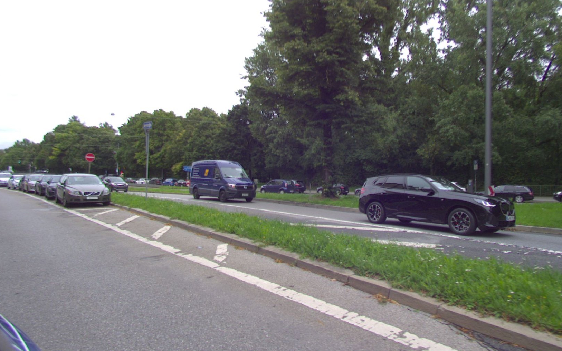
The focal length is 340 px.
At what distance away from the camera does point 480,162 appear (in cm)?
3853

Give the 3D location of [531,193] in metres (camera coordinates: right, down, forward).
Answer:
(20.41, 1.44, 27.26)

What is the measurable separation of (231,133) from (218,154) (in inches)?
181

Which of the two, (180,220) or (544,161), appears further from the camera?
(544,161)

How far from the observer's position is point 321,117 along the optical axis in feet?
69.3

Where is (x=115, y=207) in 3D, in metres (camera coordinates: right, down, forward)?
(-7.06, 1.34, 15.02)

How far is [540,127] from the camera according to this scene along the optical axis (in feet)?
102

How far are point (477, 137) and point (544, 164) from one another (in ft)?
22.2

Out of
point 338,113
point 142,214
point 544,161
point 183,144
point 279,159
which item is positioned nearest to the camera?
point 142,214

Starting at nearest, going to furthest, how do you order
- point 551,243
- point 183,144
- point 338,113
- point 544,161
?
point 551,243 → point 338,113 → point 544,161 → point 183,144

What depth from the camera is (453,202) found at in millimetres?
9136

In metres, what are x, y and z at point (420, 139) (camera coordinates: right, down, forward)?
(20.53, -5.17, 49.61)

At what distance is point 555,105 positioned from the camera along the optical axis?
114ft

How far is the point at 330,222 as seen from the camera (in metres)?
11.1

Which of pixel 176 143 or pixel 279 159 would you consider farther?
pixel 176 143

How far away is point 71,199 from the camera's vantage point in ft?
50.9

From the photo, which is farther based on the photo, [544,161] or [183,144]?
[183,144]

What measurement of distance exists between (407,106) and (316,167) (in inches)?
605

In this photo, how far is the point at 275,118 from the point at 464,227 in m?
46.7

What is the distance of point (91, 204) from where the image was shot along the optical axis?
16.9 m

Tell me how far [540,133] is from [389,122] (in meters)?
21.6

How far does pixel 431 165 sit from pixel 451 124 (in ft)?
33.3

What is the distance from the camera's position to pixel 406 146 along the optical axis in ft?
152
